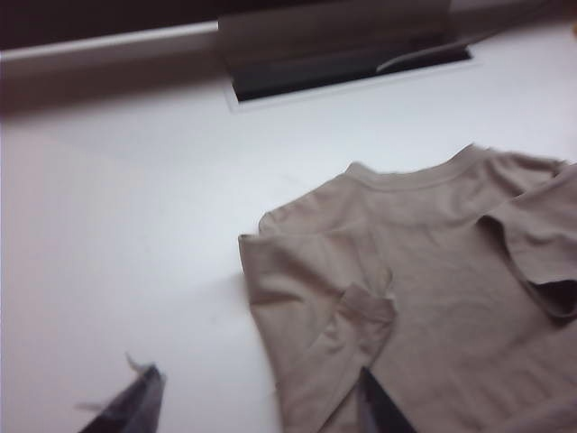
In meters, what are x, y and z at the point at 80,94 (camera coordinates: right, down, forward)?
(-0.272, -0.156, 0.520)

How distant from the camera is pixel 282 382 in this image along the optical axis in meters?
0.384

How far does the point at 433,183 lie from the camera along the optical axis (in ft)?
1.669

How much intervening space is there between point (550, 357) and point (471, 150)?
0.832 ft

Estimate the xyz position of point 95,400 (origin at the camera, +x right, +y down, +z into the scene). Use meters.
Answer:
(-0.179, 0.162, 0.366)

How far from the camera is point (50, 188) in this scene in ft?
1.497

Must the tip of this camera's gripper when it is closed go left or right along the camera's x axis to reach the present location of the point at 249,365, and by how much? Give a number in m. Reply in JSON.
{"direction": "left", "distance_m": 0.035}

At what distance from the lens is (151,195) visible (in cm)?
46.5

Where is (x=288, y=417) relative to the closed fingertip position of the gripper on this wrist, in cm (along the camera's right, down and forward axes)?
(0.2, 14.3, 27.8)

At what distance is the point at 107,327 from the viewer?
15.52 inches

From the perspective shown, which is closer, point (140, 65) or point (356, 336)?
point (356, 336)

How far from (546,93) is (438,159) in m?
0.228

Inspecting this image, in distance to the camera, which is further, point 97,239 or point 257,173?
point 257,173

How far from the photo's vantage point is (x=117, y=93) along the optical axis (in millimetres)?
527

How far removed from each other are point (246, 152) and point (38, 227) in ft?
0.789

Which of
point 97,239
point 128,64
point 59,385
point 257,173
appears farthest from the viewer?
point 128,64

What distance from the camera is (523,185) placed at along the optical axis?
1.688 feet

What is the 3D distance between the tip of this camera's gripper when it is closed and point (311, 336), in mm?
324

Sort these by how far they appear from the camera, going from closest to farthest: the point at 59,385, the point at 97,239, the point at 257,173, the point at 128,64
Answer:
the point at 59,385 → the point at 97,239 → the point at 257,173 → the point at 128,64

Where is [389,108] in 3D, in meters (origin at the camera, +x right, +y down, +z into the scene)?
(0.129, -0.149, 0.562)

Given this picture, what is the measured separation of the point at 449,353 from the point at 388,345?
2.47 inches

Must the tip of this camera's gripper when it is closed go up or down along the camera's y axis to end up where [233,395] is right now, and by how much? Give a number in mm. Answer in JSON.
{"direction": "down", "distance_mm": 126}

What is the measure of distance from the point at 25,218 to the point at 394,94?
18.88 inches

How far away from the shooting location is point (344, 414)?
14.92 inches

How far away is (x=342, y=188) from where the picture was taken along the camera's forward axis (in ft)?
1.577

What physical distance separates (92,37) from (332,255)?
41.1 cm

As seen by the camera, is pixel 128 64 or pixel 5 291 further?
pixel 128 64
